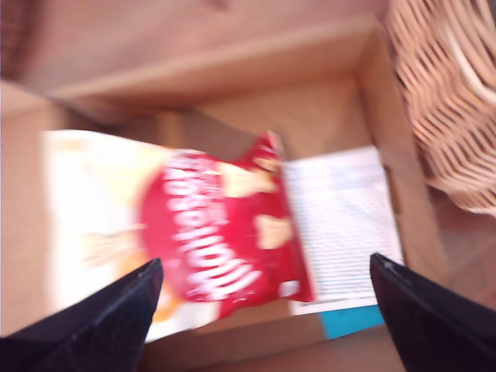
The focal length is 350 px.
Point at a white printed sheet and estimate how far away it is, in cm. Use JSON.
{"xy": [341, 225], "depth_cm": 21.8}
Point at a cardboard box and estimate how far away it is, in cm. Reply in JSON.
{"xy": [325, 101], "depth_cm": 21.8}
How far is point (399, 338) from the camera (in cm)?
11.1
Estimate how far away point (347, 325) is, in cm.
21.8
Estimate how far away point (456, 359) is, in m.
0.084
